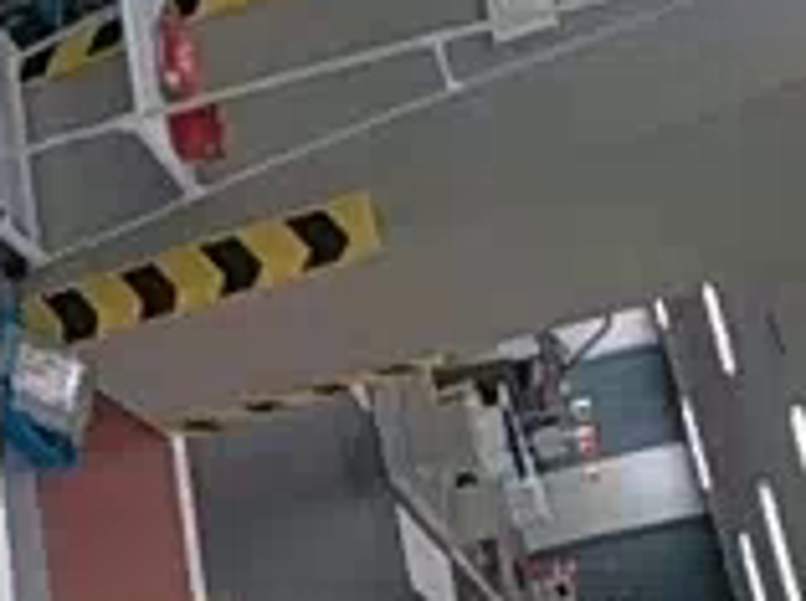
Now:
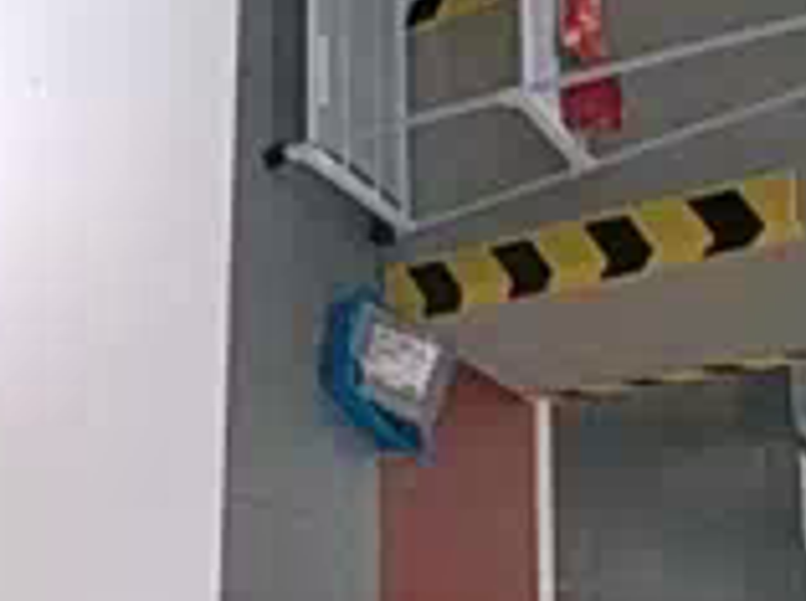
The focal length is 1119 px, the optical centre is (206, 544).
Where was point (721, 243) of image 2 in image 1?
[317, 258]
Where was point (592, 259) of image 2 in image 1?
[211, 277]
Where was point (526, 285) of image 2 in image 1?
[155, 305]
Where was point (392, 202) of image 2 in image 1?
[23, 234]
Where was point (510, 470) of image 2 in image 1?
[156, 498]
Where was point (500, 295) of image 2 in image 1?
[132, 317]
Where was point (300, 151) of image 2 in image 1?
out of view
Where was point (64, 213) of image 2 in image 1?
out of view
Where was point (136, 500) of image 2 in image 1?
out of view
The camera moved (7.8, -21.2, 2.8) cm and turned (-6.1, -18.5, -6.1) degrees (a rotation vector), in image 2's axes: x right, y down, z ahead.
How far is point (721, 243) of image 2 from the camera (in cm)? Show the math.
Match in image 1: (317, 258)
Lens distortion: small
Without the rotation = (317, 258) rotated by (6.1, 18.5, 6.1) degrees = (762, 128)
Parallax in y = 128 - 243 = -115 px
Pixels from centre = 128 - 544 = -416 px
Depth = (focal length × move down - pixels from centre × move ahead) / parallax = (1119 × (-21.2) - (-416) × 2.8) / (-115) = (-23722.8 - (-1164.8)) / (-115) = -22558 / (-115) = 196.2 cm
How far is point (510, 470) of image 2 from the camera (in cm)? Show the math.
Match in image 1: (156, 498)
Lens distortion: small
Without the rotation = (156, 498) rotated by (6.1, 18.5, 6.1) degrees = (539, 387)
Parallax in y = 387 - 470 = -83 px
Pixels from centre = 387 - 544 = -157 px
Depth = (focal length × move down - pixels from centre × move ahead) / parallax = (1119 × (-21.2) - (-157) × 2.8) / (-83) = (-23722.8 - (-439.6)) / (-83) = -23283.2 / (-83) = 280.5 cm
